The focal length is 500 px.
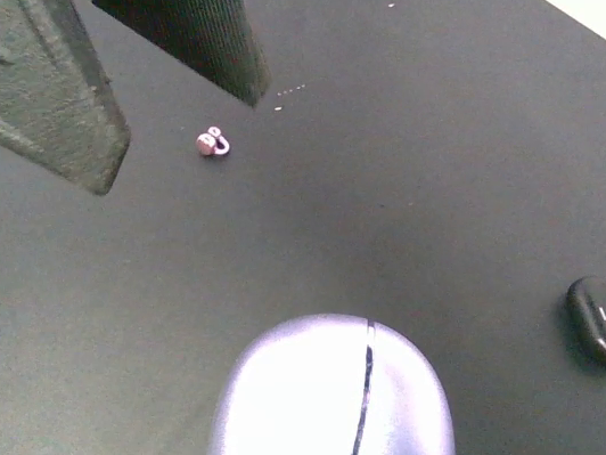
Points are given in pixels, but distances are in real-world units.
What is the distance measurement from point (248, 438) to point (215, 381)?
0.237m

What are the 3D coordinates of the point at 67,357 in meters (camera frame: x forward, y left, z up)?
(0.316, 0.150, -0.083)

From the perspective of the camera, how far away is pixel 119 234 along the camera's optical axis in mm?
373

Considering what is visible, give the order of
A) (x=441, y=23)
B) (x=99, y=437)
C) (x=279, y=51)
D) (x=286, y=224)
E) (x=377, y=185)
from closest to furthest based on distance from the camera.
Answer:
(x=99, y=437), (x=286, y=224), (x=377, y=185), (x=279, y=51), (x=441, y=23)

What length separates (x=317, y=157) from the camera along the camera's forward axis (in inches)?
16.97

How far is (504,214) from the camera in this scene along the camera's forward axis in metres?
0.405

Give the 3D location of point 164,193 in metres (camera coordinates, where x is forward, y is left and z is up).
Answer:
(0.399, 0.111, 0.027)

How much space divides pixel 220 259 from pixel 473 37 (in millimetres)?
395

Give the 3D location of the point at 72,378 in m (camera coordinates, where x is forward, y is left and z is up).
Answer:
(0.309, 0.144, -0.094)

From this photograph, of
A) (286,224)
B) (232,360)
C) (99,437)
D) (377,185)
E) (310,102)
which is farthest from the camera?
(310,102)

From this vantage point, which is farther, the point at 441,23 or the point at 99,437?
the point at 441,23

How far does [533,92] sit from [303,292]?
0.335 m

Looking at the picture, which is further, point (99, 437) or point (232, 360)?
point (232, 360)

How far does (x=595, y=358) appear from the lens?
330 millimetres

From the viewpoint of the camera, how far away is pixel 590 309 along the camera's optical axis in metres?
0.336

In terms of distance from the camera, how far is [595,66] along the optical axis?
536mm

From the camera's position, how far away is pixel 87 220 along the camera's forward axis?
379 mm

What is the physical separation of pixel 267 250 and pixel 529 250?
20.7cm

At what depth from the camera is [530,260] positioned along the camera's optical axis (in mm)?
380

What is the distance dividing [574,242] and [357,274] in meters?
0.184

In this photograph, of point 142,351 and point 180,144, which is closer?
point 142,351

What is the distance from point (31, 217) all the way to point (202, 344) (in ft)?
0.562

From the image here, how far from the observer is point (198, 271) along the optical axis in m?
0.359
